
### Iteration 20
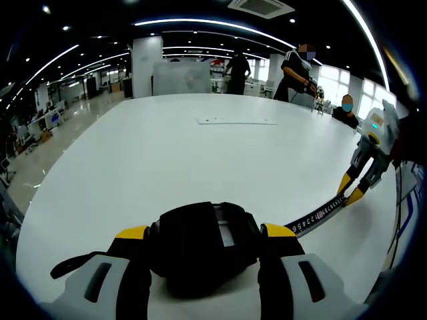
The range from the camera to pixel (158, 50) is 305 cm.
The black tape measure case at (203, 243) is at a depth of 7 cm.
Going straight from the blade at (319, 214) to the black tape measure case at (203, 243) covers 20 cm.

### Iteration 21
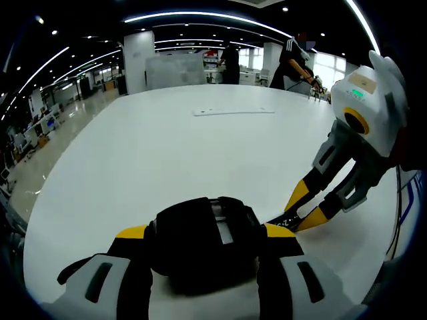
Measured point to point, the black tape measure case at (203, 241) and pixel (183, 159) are 19 cm apart.
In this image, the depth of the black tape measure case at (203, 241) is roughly 7 cm.
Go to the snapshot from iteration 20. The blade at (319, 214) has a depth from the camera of 16 cm.
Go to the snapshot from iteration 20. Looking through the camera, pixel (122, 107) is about 64 cm away.
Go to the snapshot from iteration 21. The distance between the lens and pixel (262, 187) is 20 cm.
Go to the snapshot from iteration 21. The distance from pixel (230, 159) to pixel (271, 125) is 22 cm.
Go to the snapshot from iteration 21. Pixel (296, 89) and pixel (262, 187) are 142 cm apart.
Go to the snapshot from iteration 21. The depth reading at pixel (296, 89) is 109 cm.
